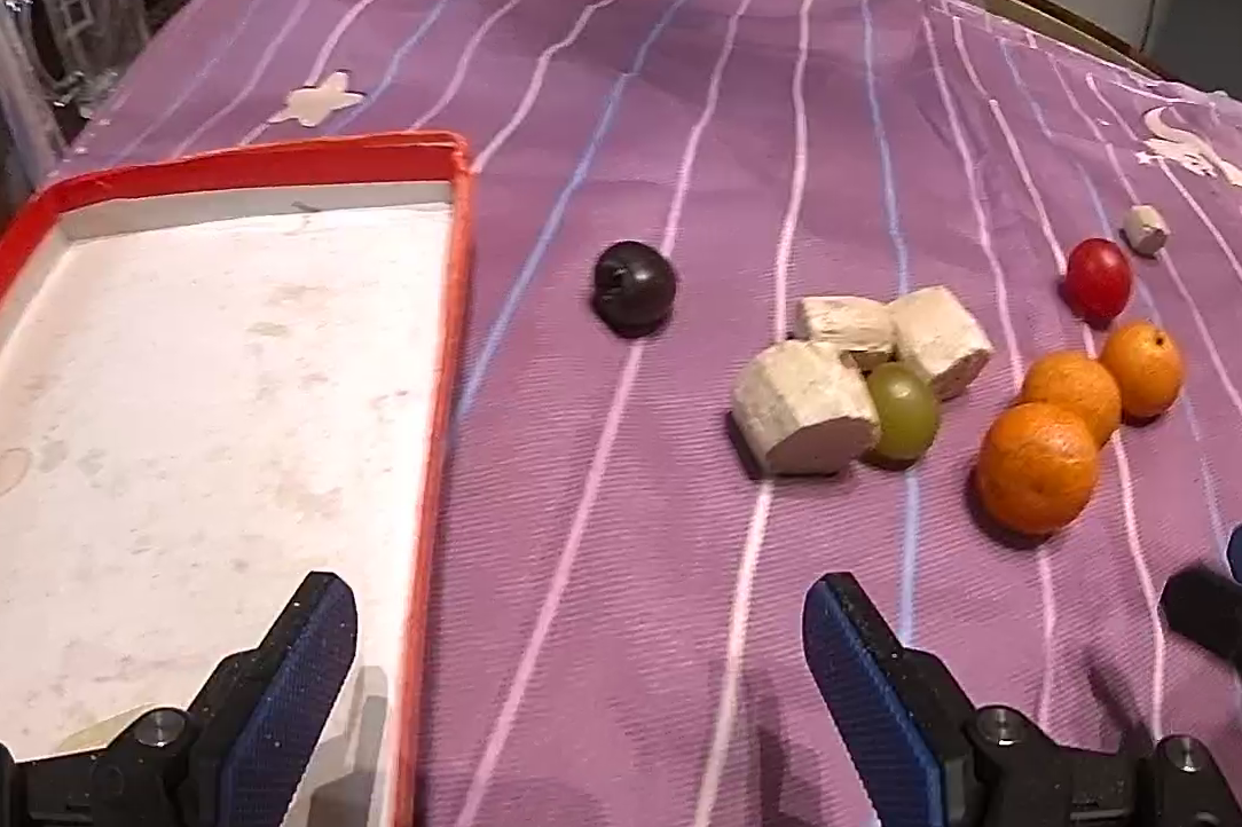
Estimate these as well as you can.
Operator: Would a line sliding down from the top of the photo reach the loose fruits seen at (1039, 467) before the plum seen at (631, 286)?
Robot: No.
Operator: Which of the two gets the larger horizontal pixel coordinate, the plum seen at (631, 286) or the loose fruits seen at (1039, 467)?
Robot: The loose fruits.
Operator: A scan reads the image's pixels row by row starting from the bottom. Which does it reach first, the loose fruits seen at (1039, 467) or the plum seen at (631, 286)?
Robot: The loose fruits.
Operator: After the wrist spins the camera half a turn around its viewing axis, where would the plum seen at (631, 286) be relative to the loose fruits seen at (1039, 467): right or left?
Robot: Right.
